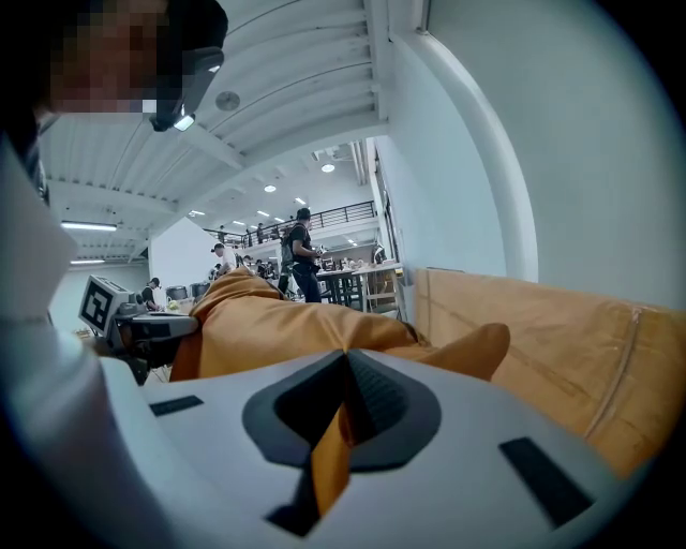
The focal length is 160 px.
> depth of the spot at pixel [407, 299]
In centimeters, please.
I'd say 177 centimeters.
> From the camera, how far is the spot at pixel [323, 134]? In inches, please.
I'd say 63 inches.
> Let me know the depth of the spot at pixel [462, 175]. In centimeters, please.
I'd say 59 centimeters.
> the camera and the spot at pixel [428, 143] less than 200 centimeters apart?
Yes
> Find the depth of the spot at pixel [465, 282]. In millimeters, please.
I'd estimate 676 millimeters.
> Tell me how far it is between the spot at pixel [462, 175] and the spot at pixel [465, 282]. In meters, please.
My estimate is 0.52 meters.
